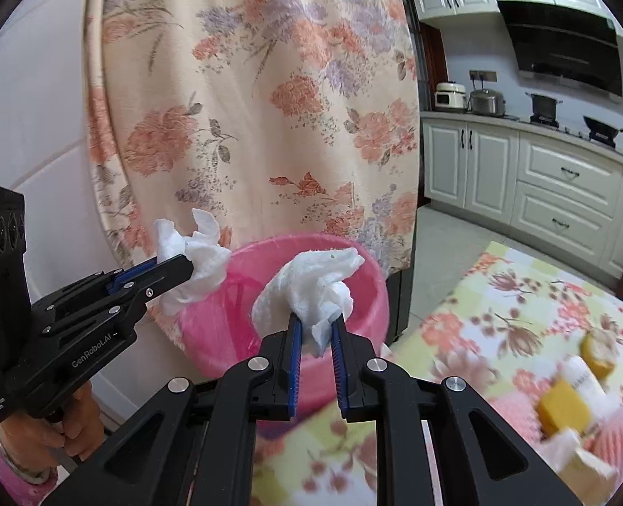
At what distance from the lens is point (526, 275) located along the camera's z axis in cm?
30.3

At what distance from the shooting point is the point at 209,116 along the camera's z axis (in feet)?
1.052

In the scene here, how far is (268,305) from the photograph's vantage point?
134mm

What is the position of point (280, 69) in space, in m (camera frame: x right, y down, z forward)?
(-0.049, -0.288, 0.327)

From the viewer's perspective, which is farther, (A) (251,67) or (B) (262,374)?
(A) (251,67)

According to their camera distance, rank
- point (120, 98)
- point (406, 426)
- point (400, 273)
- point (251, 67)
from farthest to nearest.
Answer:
point (400, 273) > point (251, 67) > point (120, 98) > point (406, 426)

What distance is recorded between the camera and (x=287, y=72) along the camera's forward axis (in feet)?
1.080

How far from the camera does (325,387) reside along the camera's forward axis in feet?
0.700

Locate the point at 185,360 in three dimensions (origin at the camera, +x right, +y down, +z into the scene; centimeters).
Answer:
(-24.3, 20.8, 42.1)

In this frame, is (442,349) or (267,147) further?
(267,147)

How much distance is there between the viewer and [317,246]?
36.5cm

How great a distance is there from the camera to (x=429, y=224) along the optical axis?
173.0cm

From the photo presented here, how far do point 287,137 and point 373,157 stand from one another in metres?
0.201

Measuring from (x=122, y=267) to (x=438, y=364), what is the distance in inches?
16.70

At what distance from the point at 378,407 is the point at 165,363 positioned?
0.477 meters

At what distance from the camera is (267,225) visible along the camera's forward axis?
44.9 cm

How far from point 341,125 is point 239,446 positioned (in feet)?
1.526

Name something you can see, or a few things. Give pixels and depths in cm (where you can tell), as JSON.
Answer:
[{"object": "floral tablecloth", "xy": [518, 294], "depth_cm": 27.9}, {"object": "pink-lined bin", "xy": [364, 306]}]
